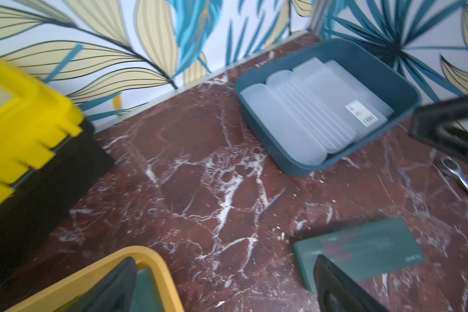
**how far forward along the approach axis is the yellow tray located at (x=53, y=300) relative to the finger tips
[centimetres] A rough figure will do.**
7

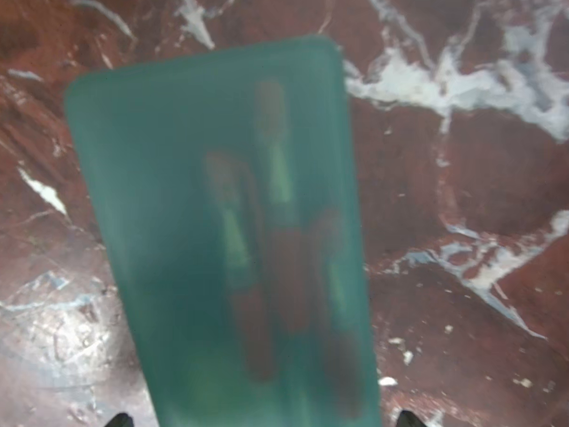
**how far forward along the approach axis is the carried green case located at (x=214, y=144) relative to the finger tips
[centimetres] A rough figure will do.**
2

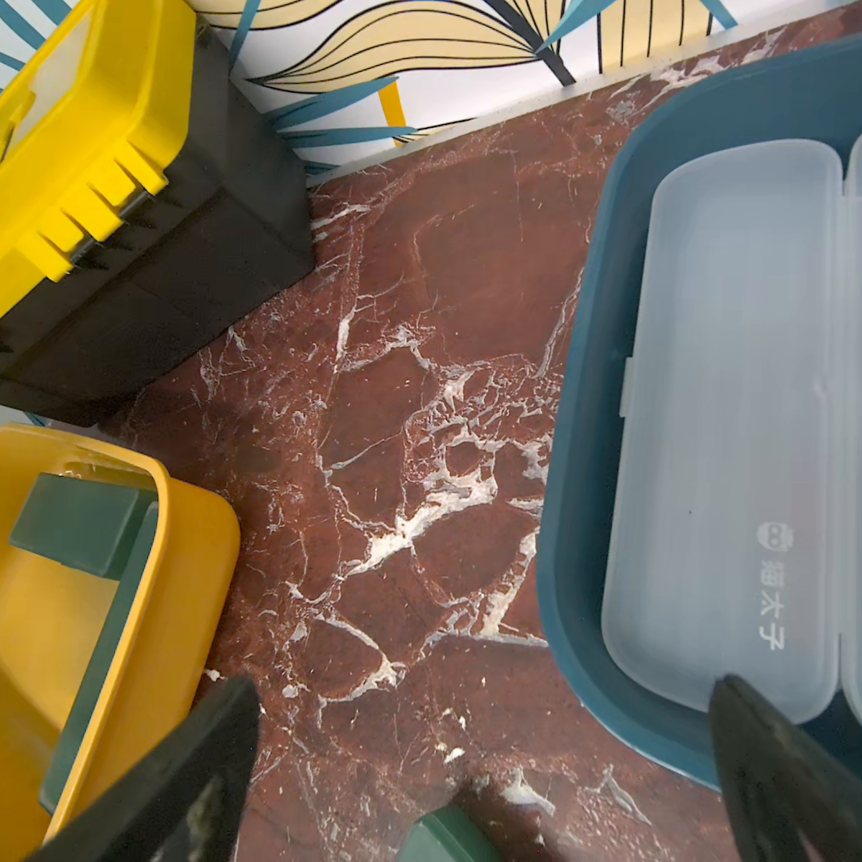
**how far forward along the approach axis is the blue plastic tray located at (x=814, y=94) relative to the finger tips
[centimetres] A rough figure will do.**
17

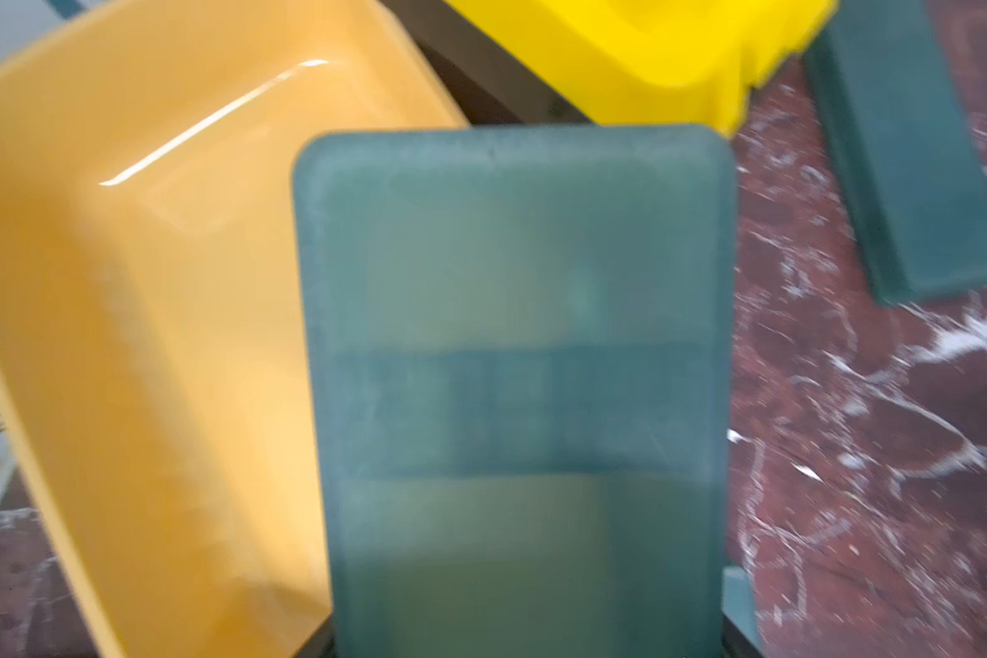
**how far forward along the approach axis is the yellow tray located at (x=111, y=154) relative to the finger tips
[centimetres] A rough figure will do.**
24

